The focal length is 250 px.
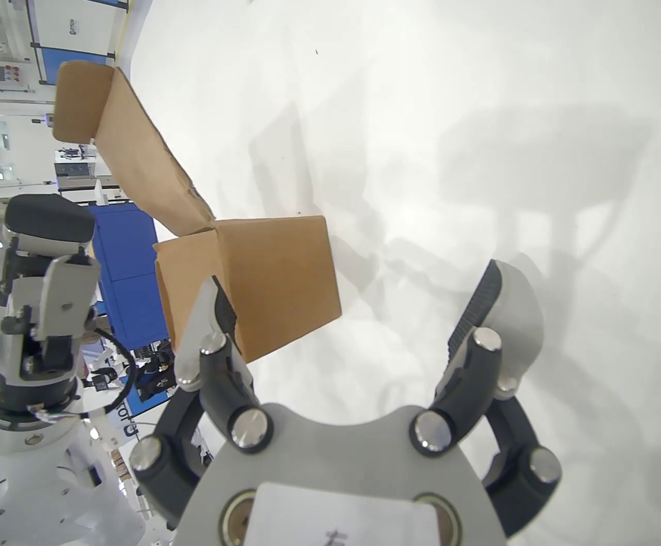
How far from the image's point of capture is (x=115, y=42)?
342.6cm

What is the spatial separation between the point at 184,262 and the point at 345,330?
4.92 inches

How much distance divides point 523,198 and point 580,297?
48 mm

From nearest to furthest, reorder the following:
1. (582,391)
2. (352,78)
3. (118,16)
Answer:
(582,391) < (352,78) < (118,16)

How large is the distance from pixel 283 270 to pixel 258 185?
127 millimetres

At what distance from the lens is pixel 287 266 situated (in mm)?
151

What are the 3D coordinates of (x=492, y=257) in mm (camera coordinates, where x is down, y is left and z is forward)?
(-3, -75, 120)

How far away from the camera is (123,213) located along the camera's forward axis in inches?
37.79

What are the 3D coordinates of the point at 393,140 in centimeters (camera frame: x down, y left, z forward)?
(-7.0, -3.1, 14.1)

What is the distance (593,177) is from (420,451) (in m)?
0.115

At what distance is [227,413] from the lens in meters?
0.064

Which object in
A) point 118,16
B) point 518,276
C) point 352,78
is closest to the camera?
point 518,276

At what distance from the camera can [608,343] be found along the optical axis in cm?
9.7

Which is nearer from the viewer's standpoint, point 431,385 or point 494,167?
point 494,167

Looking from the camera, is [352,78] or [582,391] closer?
[582,391]

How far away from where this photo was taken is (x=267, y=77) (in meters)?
0.200

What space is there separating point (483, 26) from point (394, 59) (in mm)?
44

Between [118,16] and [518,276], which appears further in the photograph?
[118,16]

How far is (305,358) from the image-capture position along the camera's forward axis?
0.245m

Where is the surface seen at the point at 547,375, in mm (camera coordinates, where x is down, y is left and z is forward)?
(53, -99, 115)

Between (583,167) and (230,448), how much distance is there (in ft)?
0.492

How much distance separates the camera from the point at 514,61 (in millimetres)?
99

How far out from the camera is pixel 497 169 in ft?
0.366
